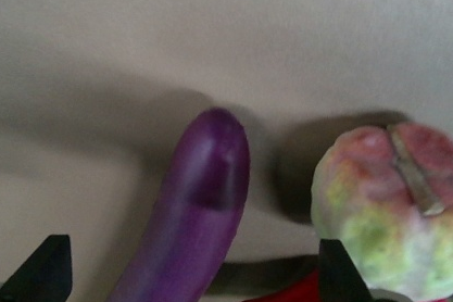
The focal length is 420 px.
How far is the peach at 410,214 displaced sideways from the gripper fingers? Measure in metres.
right 0.081 m
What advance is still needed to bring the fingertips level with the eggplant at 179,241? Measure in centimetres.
1.1 cm
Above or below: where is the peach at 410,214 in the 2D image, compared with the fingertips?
above
